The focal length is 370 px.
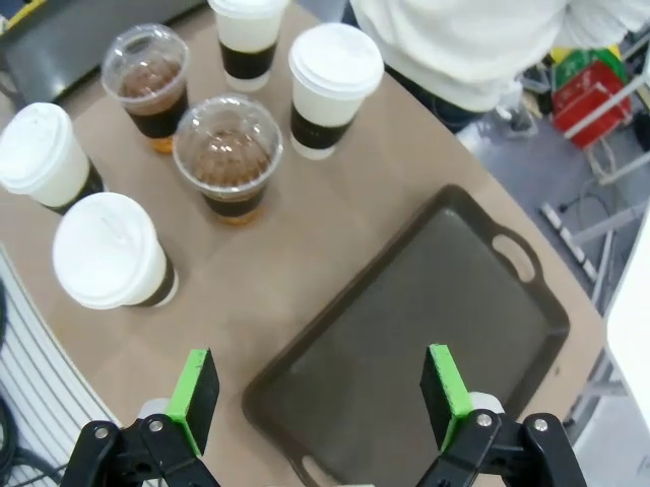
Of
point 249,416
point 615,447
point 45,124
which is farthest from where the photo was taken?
point 615,447

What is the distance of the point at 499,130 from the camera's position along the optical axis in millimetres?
1713

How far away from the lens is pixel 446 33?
430mm

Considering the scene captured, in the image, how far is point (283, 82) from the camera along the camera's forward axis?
47.9 cm

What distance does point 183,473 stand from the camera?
0.236ft

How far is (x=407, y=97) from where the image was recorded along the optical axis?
51.2 cm

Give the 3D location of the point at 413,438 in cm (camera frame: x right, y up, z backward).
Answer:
(10.7, -22.7, -40.3)

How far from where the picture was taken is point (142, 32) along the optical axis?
26.8cm

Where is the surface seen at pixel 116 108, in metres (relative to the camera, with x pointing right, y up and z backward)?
(-0.292, 0.203, -0.426)

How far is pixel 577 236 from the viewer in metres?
1.584

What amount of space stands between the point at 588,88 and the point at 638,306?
1.677 metres

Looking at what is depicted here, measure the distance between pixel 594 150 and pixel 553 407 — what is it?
2207 mm

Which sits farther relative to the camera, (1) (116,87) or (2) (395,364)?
(2) (395,364)

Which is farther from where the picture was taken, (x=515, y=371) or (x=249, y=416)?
(x=515, y=371)

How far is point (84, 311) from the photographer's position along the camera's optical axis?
1.201 feet

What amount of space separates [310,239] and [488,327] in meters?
0.262

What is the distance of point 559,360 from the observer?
466 millimetres

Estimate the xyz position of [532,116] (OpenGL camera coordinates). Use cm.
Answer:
(120.5, 80.4, -180.6)

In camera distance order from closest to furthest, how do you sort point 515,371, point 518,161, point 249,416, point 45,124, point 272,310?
point 45,124 → point 249,416 → point 272,310 → point 515,371 → point 518,161

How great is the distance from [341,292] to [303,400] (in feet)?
0.427

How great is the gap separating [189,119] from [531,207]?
1805 mm

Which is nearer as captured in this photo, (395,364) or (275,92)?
(395,364)

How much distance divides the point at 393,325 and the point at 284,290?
0.136 metres
